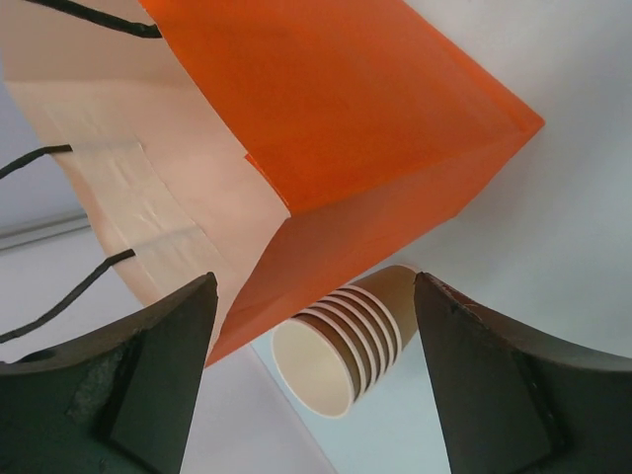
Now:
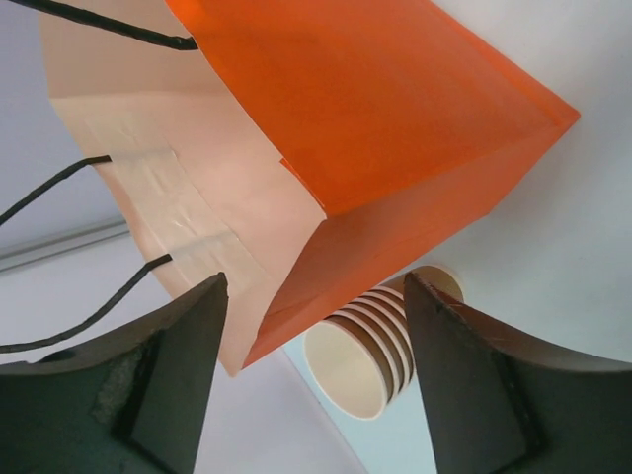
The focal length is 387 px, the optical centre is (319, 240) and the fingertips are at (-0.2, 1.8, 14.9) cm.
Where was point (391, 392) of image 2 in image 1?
[358, 391]
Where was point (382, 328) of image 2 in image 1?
[351, 327]
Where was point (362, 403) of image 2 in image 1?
[329, 401]
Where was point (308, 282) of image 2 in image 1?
[274, 280]
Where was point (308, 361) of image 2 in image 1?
[276, 359]
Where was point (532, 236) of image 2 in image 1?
[500, 238]
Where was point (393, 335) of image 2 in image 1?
[361, 333]
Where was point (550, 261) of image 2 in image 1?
[517, 262]
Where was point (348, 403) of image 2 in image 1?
[315, 401]
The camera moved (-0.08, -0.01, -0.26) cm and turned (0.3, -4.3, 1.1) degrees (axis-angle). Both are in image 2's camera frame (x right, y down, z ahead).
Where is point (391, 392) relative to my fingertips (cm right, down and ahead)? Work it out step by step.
Same point in image 1: (358, 391)
Lens distortion: small
With the camera's turn undone = (358, 391) rotated by (-0.3, 4.3, -1.1) degrees = (391, 394)
Parallax in y = 394 - 392 = 2 px, too small to triangulate
Estimated depth ≈ 29.3 cm
Right of the camera = (x - centre x) * depth / focal length = (391 - 319) * 29.3 / 387 = 5.5 cm
Down from the camera = (y - centre y) * depth / focal length = (392 - 240) * 29.3 / 387 = 11.5 cm
From the fingertips = (right, down, depth) - fingertips = (5.5, 11.5, 29.3) - (-0.2, 1.8, 14.9) = (5.7, 9.7, 14.4) cm
Between the fingers? no
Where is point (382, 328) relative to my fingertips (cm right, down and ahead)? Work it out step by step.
Same point in image 1: (351, 327)
Lens distortion: small
With the camera's turn undone = (351, 327) rotated by (-0.3, 4.3, -1.1) degrees = (382, 329)
Parallax in y = 329 - 328 = 1 px, too small to triangulate
Estimated depth ≈ 30.3 cm
Right of the camera = (x - centre x) * depth / focal length = (382 - 319) * 30.3 / 387 = 4.9 cm
Down from the camera = (y - centre y) * depth / focal length = (328 - 240) * 30.3 / 387 = 6.9 cm
From the fingertips = (right, down, depth) - fingertips = (4.9, 6.9, 30.3) - (-0.2, 1.8, 14.9) = (5.1, 5.1, 15.4) cm
Between the fingers? no
